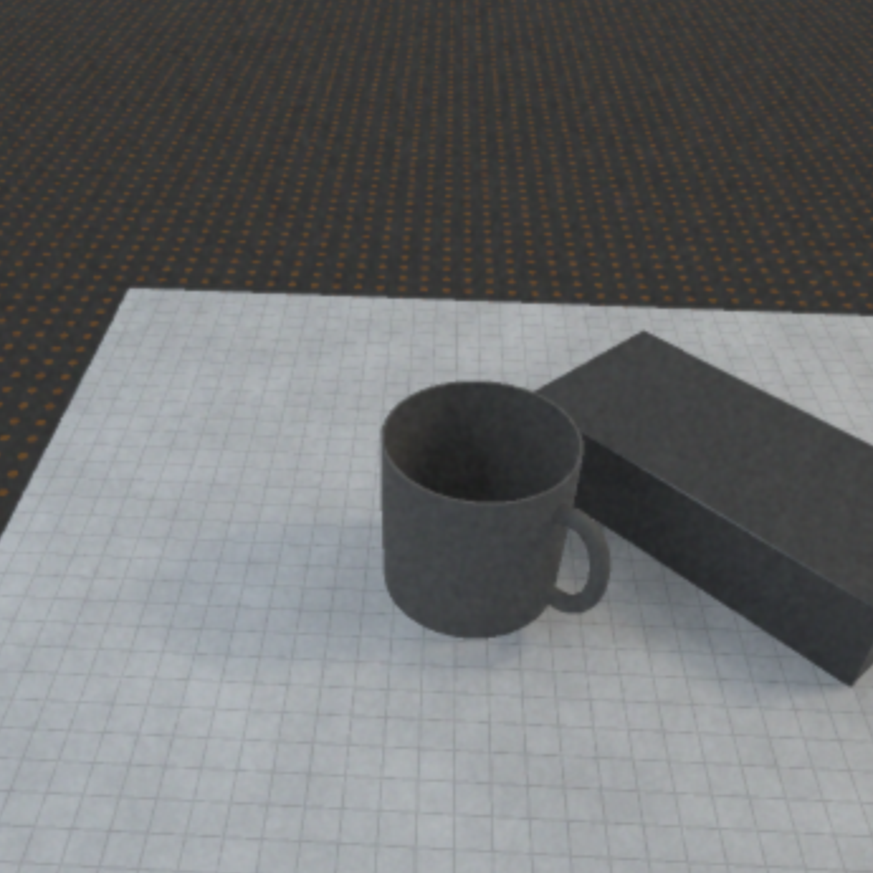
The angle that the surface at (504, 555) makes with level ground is 89°.
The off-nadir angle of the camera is 52°.
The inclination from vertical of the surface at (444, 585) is 2°.
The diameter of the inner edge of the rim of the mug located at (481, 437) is 10 centimeters.
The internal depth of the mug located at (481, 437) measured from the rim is 9 centimeters.
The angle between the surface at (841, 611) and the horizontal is 90°.
